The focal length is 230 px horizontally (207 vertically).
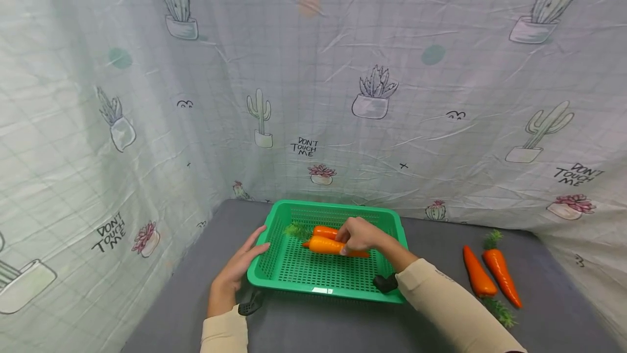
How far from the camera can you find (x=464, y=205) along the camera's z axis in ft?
2.187

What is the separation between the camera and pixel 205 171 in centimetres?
67.8

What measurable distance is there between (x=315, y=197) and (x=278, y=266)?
254 millimetres

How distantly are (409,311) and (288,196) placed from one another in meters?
0.467

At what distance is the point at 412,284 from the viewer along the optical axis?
39.2cm

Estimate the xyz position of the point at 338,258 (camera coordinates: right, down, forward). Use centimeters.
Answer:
(6.2, 23.9, 62.1)

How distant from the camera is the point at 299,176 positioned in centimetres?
69.1

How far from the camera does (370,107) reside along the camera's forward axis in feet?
1.669

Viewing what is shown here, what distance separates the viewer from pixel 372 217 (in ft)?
2.098

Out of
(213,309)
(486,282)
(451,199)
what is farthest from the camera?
(451,199)

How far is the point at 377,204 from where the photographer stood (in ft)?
2.388

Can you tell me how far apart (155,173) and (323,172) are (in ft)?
1.348

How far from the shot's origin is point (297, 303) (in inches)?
20.51

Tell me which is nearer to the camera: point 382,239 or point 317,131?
point 382,239

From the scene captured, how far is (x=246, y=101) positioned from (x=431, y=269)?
0.546m

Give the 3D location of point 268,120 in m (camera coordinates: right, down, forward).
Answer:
(-0.115, -0.154, 0.549)

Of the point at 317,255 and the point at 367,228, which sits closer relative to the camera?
the point at 367,228

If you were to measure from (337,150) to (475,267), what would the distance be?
1.554 ft

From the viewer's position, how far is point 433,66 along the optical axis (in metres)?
0.440

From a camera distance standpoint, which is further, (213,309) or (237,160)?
(237,160)

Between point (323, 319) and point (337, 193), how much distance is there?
14.20 inches

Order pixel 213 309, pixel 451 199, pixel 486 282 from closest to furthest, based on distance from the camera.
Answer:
pixel 213 309 → pixel 486 282 → pixel 451 199

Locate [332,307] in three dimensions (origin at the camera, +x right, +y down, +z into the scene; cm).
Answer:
(3.8, 32.6, 52.5)
